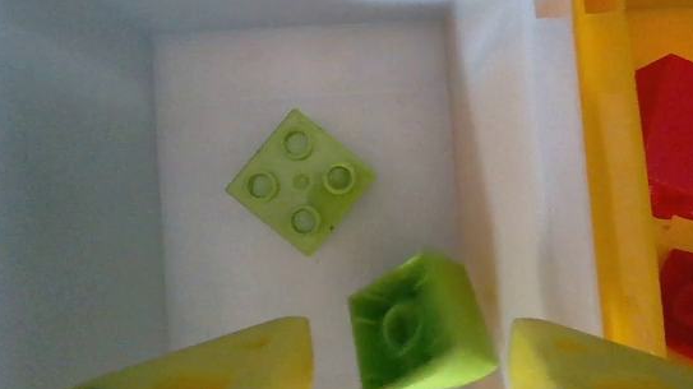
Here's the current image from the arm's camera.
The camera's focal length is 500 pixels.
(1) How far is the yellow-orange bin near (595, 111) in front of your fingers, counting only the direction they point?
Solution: 2.2 centimeters
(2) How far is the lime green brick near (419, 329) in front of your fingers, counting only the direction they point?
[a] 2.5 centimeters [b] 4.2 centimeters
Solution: [a] 2.5 centimeters
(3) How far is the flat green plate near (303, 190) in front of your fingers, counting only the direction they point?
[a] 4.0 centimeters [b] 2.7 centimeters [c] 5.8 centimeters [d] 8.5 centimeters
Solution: [c] 5.8 centimeters
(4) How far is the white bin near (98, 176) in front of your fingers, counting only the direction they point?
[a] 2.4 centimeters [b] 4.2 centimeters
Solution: [b] 4.2 centimeters
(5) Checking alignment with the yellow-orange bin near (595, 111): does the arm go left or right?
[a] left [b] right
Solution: [b] right
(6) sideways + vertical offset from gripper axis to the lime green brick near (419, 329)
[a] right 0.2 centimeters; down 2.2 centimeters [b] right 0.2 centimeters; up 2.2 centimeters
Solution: [a] right 0.2 centimeters; down 2.2 centimeters
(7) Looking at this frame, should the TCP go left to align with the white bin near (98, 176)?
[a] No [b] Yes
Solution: [b] Yes
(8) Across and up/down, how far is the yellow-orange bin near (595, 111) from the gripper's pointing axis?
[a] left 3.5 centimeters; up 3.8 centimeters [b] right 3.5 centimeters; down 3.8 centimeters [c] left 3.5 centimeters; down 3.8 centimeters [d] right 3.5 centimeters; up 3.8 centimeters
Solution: [d] right 3.5 centimeters; up 3.8 centimeters
